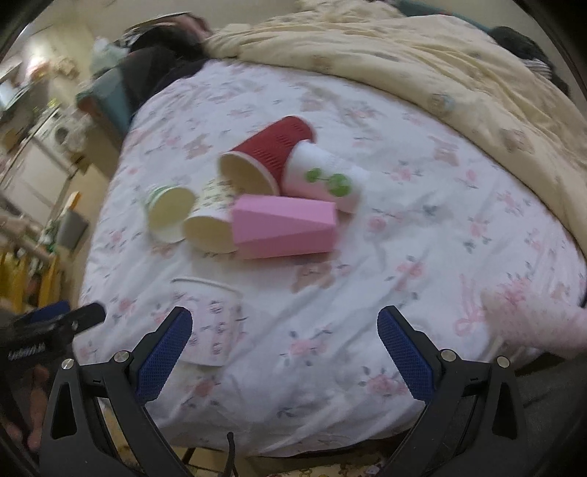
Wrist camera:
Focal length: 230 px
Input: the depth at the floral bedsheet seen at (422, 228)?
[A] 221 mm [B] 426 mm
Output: A
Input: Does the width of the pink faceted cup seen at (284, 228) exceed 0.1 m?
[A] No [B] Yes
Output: A
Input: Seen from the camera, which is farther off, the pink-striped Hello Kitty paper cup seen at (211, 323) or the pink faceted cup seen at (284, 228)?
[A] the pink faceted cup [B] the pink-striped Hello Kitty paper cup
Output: A
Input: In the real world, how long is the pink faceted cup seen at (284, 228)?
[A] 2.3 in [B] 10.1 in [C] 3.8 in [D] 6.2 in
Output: C
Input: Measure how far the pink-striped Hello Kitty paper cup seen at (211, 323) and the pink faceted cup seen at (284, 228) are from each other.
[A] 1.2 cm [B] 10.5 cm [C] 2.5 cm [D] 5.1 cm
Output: B
